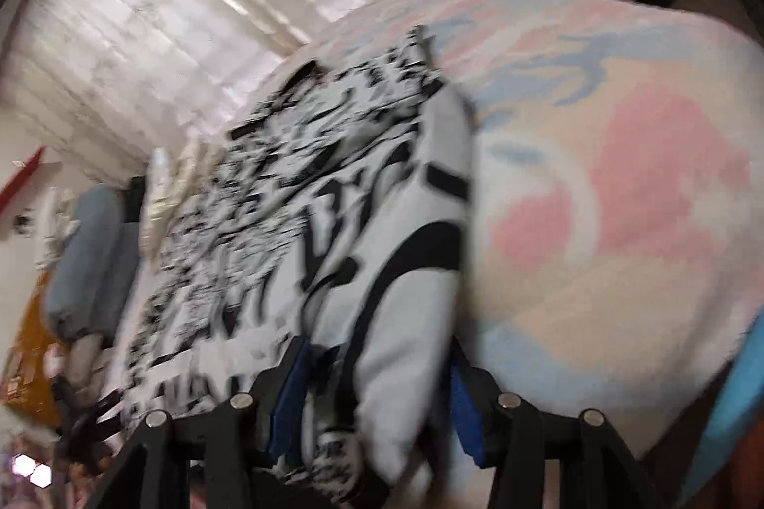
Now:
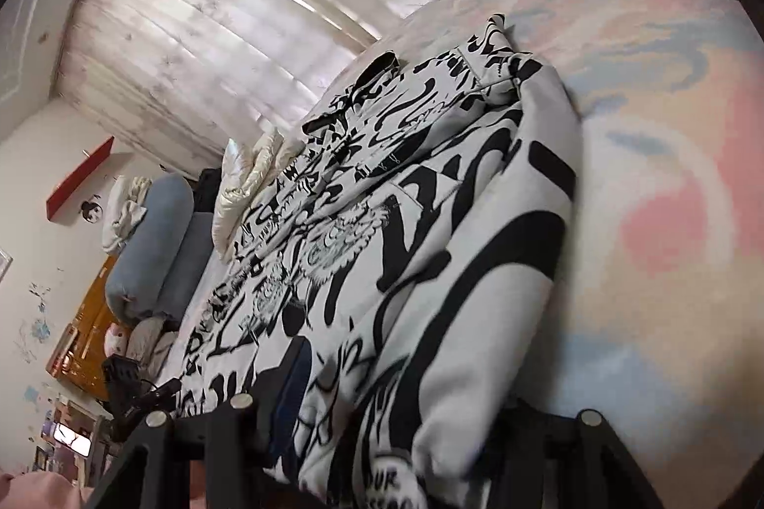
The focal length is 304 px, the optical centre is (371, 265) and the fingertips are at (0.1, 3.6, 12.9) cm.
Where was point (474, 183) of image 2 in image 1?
[376, 194]
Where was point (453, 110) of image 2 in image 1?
[364, 123]
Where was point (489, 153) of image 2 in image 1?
[390, 166]
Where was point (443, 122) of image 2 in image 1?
[355, 134]
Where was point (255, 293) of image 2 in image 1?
[187, 301]
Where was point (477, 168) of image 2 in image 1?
[380, 180]
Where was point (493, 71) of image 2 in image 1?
[403, 86]
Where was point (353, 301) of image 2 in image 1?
[280, 303]
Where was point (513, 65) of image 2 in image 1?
[423, 81]
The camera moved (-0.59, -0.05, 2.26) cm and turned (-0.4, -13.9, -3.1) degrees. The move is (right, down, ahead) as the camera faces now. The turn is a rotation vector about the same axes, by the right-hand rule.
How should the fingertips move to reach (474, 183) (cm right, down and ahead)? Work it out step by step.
Same point in image 1: (376, 194)
Lens distortion: too large to triangulate
Estimated depth ~ 12.4 cm
Right of the camera ~ 4.5 cm
Down from the camera ~ -3.6 cm
Offset = (right, down, depth) - fingertips = (4.5, -3.6, 12.4) - (0.1, 3.6, 12.9) = (4.4, -7.2, -0.5) cm
Is that point where the fingertips would close? no
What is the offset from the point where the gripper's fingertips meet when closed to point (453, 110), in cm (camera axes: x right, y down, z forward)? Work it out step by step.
Same point in image 1: (364, 123)
Lens distortion: too large to triangulate
Estimated depth ~ 20.5 cm
Right of the camera ~ 6.3 cm
Down from the camera ~ -11.9 cm
Offset = (right, down, depth) - fingertips = (6.3, -11.9, 20.5) - (0.1, 3.6, 12.9) = (6.2, -15.5, 7.6) cm
Is that point where the fingertips would close? no
